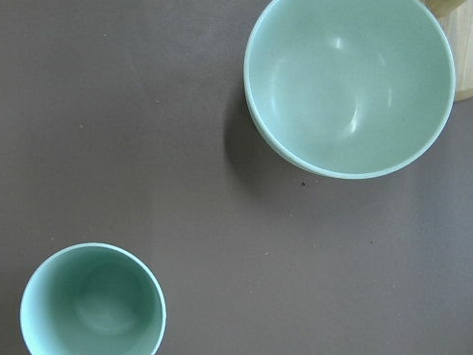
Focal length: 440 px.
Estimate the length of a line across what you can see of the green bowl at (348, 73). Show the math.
Real span ~ 13.5 cm
Edges: (243, 78), (455, 78)
Apparent span = 455 - 243 = 212 px
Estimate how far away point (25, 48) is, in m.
0.332
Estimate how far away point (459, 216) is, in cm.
33.2
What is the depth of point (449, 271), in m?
0.329
